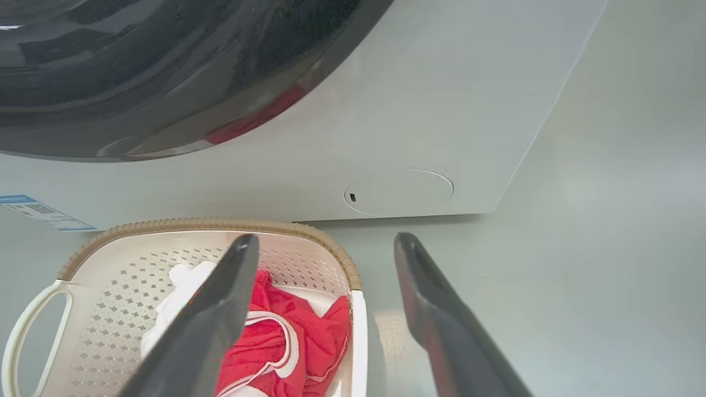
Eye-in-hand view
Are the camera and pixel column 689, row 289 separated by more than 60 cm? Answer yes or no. No.
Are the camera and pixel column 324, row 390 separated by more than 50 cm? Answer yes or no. No.
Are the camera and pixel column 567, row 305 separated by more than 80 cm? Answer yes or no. No.
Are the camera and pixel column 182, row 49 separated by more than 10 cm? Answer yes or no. Yes.
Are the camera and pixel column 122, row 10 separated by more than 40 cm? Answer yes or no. No.
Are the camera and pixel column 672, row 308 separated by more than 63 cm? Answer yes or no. No.
